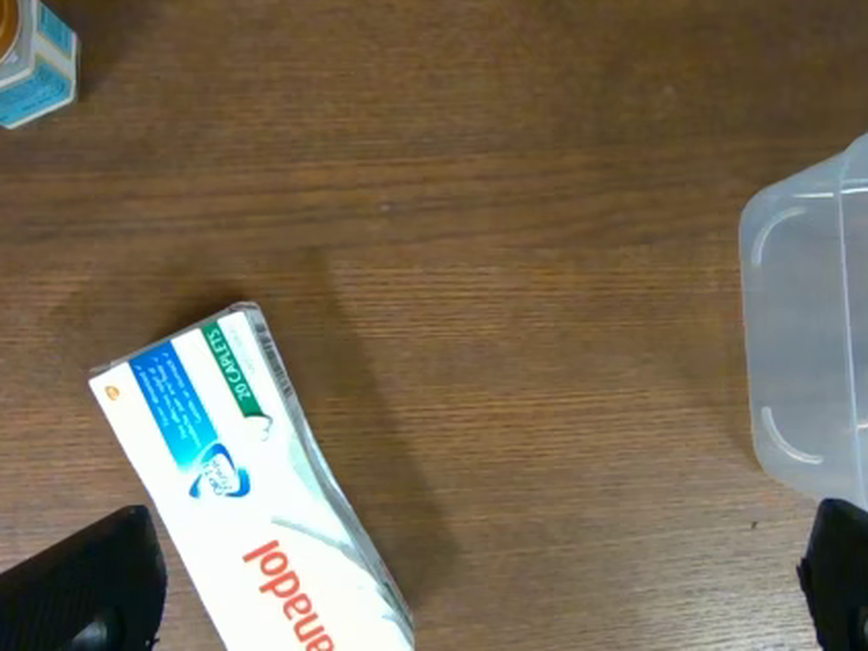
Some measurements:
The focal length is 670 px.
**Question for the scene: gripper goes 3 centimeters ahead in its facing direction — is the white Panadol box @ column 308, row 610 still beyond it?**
Yes

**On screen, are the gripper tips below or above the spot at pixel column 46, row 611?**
In the photo, the gripper tips are above the spot at pixel column 46, row 611.

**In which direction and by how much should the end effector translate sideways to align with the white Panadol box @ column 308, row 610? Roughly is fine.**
About 5 centimeters to the left, I think.

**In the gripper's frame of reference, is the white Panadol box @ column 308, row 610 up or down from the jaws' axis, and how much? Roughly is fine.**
Go 10 centimeters down.

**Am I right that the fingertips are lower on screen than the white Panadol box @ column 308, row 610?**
No.

